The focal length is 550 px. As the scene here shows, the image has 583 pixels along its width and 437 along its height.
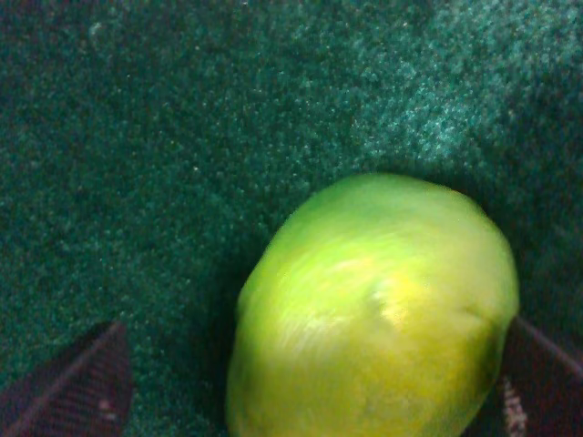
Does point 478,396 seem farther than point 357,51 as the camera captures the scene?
No

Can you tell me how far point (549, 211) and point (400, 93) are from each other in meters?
0.062

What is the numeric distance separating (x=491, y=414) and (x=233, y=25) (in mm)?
152

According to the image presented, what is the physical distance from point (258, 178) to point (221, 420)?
76 mm

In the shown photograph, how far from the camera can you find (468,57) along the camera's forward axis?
19.3 cm

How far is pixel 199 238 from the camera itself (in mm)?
179

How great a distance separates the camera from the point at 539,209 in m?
0.182

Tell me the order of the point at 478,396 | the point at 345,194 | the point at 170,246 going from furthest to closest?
the point at 170,246, the point at 345,194, the point at 478,396

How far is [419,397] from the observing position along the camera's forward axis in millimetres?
119

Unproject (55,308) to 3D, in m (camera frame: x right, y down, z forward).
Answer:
(-0.074, 0.029, 0.175)

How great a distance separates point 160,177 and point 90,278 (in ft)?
0.128

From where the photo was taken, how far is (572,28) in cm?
19.5

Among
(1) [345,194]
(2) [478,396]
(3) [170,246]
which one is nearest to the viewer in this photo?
(2) [478,396]

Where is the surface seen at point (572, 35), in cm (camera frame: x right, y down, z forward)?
(9.8, -6.3, 19.4)

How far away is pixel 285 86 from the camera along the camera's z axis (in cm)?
19.0

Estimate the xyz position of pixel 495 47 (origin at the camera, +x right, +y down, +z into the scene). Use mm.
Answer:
(71, -58, 194)

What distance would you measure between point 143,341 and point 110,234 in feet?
0.118

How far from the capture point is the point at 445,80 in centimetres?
19.1

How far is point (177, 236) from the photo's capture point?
179mm

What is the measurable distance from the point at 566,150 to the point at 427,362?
0.105m

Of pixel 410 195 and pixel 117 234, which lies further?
pixel 117 234

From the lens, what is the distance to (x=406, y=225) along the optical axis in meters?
0.133

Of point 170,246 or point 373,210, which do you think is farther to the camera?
point 170,246
